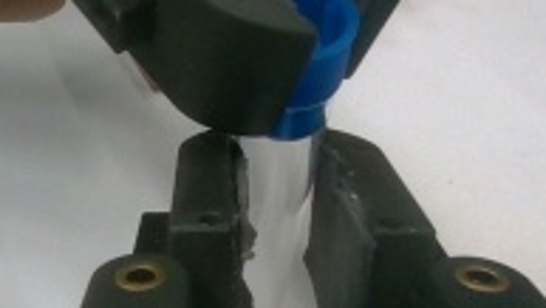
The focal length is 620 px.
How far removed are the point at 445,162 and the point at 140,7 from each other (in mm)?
250

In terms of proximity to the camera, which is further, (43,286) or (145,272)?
(43,286)

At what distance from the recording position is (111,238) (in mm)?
273

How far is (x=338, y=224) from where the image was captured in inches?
3.39

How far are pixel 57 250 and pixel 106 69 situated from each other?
0.120m

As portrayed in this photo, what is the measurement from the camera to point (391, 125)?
1.051 feet

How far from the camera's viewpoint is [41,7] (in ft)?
0.540

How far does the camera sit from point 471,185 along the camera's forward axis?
297 millimetres

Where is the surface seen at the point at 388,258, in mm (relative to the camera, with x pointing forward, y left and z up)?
(75, -14, -13)

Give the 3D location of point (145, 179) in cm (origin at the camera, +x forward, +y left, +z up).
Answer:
(29.4, 6.2, -1.2)

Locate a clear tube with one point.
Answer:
(281, 216)

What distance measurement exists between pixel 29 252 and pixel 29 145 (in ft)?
0.216

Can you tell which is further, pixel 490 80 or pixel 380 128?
pixel 490 80

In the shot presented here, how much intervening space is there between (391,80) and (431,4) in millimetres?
75

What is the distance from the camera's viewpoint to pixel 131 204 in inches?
11.21

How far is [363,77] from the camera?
0.344m

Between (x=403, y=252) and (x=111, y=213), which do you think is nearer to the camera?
(x=403, y=252)

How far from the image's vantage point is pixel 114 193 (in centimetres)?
28.9
